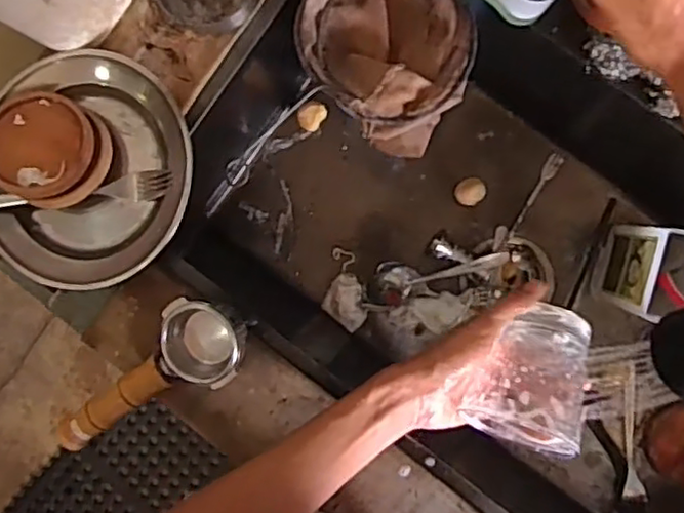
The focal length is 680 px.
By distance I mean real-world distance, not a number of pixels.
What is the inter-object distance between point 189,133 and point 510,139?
0.402m

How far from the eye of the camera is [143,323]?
2.046ft

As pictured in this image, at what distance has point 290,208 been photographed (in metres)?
0.840

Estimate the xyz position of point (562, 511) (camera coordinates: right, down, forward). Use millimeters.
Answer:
(254, 296, 808)

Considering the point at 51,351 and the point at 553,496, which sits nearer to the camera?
the point at 553,496

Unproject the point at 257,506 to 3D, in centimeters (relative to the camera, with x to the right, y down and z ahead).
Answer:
(-6.5, 19.1, 51.3)

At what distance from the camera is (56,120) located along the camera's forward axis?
0.594 meters

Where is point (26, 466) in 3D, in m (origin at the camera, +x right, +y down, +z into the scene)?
(-0.819, 0.544, 1.692)

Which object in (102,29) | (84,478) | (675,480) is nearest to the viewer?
(102,29)

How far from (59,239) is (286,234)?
28.8 cm

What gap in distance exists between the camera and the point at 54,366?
1672 mm

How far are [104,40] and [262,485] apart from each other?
428 mm

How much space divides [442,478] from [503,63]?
482 mm

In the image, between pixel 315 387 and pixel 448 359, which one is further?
pixel 315 387

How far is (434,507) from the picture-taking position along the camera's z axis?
0.617m

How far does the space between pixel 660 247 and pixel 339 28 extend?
35.8cm

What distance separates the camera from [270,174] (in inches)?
32.92

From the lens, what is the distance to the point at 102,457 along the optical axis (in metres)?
1.664

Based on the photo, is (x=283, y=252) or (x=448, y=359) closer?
(x=448, y=359)

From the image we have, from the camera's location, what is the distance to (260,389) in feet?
2.045

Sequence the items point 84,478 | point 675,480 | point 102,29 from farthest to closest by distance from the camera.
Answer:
1. point 84,478
2. point 675,480
3. point 102,29

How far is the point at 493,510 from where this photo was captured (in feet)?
2.019

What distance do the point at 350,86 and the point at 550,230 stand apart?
1.139 feet
